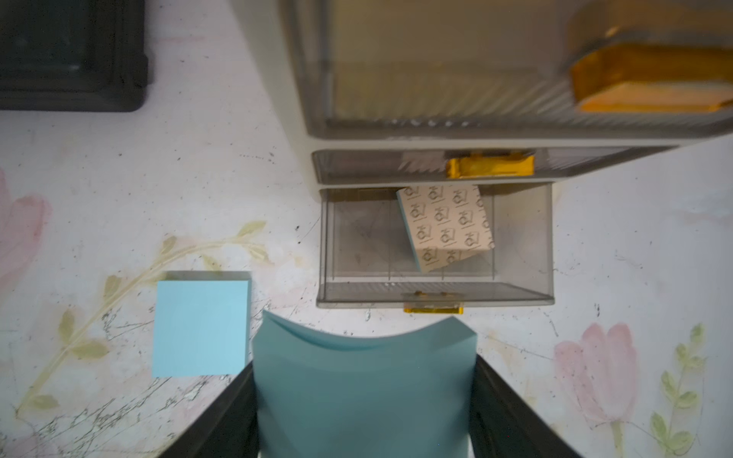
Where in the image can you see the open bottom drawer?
(436, 296)

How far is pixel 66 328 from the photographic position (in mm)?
223

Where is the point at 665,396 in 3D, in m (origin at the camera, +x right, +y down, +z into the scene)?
(0.344, 0.182, 0.291)

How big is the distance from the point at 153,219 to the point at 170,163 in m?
0.05

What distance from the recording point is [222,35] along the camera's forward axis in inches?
10.20

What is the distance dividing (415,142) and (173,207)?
0.795 ft

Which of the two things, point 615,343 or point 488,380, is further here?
point 615,343

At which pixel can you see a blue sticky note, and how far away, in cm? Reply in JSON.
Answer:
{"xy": [363, 357], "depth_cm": 7.6}

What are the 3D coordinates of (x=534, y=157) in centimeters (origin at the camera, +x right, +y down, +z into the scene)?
(9.6, -3.5, 14.4)

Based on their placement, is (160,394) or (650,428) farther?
(650,428)

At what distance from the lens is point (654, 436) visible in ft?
0.94

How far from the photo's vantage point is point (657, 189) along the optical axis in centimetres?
31.1

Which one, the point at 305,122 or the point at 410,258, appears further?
the point at 410,258

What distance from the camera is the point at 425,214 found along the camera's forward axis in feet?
0.80

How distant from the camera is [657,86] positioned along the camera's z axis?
0.06 meters

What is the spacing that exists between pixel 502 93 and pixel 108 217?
1.040 feet

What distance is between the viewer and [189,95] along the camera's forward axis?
0.25m

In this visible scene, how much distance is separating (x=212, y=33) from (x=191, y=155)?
0.389ft

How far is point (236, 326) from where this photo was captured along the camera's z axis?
23.0 centimetres
